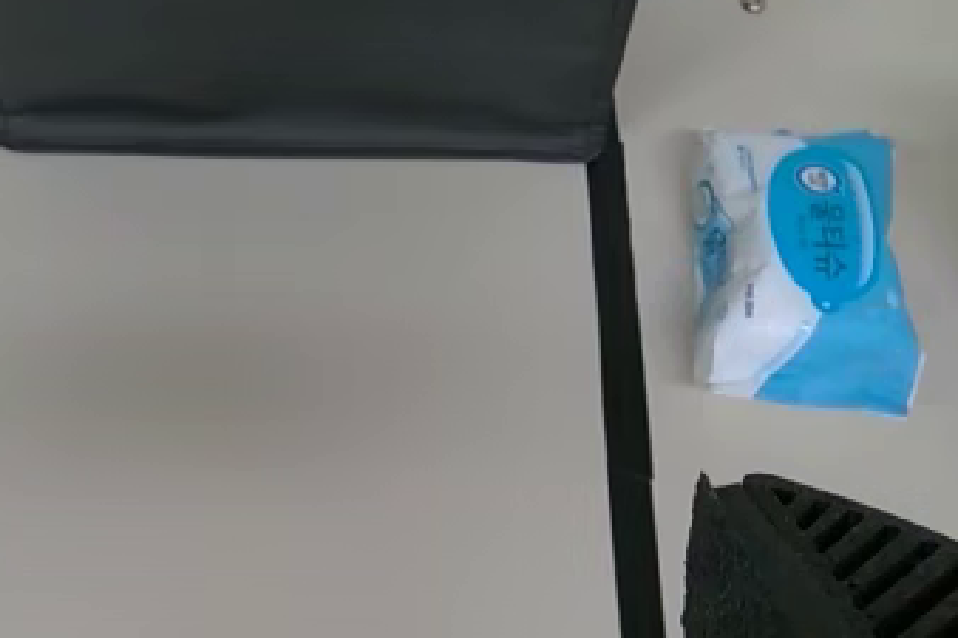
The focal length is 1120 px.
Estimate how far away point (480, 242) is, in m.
0.523
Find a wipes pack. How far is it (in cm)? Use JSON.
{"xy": [803, 324], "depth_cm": 44.8}
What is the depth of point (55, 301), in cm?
50.6
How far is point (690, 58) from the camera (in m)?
0.575
